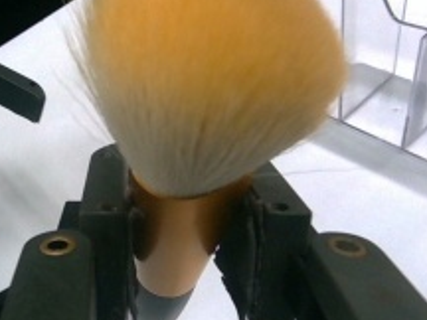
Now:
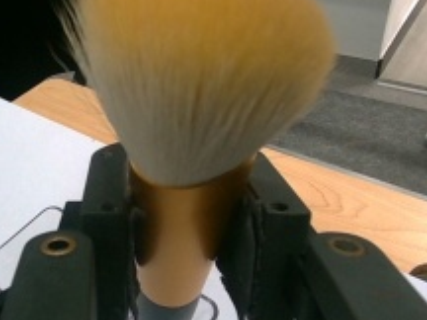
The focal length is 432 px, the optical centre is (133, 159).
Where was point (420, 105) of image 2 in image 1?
out of view
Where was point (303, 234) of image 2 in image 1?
on the gripper
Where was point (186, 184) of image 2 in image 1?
on the gripper
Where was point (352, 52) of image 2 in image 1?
out of view
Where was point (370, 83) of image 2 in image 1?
out of view
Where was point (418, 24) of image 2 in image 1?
out of view
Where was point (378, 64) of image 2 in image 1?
out of view
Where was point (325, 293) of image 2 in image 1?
on the gripper
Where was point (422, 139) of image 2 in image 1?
out of view
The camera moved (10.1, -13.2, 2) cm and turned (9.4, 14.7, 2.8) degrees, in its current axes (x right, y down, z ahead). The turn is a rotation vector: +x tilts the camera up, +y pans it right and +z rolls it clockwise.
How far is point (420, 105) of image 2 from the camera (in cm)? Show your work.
Same point in image 1: out of view, so can't triangulate
Depth by eye ≈ 141.7 cm
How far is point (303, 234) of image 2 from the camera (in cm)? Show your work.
Same point in image 1: it moves with the camera, so can't triangulate
Depth by eye ≈ 7.5 cm
